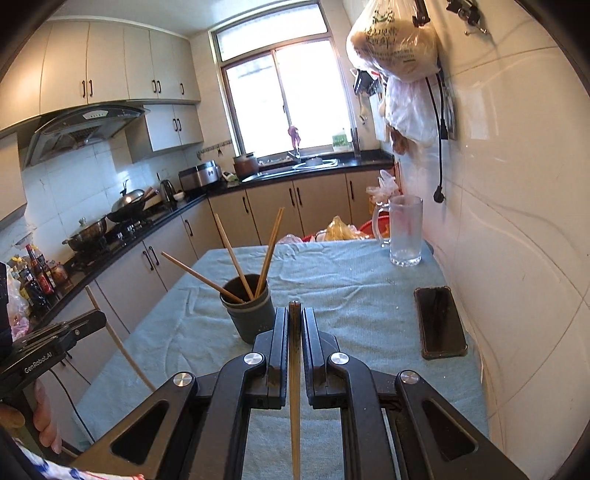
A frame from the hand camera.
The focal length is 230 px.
Prompt: What's the distance to the spot at (423, 164) from the camera position? [centimetres] No need to be exact.
Response: approximately 73 cm

Prompt: What's the distance from my viewpoint to the spot at (458, 266)? [centimetres] No need to be exact.
Response: approximately 53 cm

Prompt: Which one is more in the foreground, the spot at (339, 85) or the spot at (96, 237)?
Response: the spot at (96, 237)

Prompt: I want to know how far the spot at (96, 237) is from the spot at (413, 417). [centimetres] No need to be exact.
Response: approximately 144 cm

